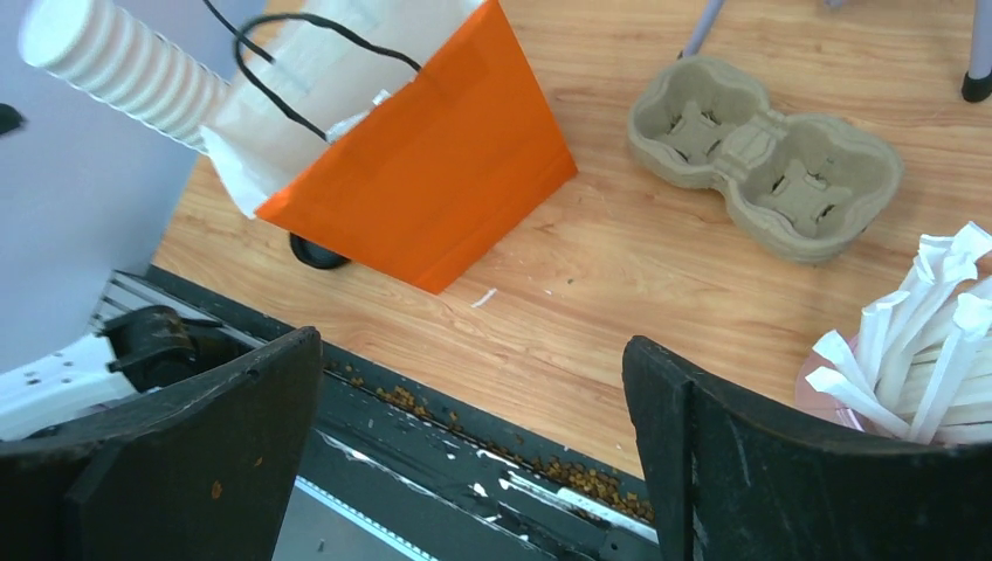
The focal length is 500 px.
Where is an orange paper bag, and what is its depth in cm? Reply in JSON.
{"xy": [442, 160], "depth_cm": 39.2}
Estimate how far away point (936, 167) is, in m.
0.422
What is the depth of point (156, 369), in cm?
52.8
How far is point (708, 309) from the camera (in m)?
0.463
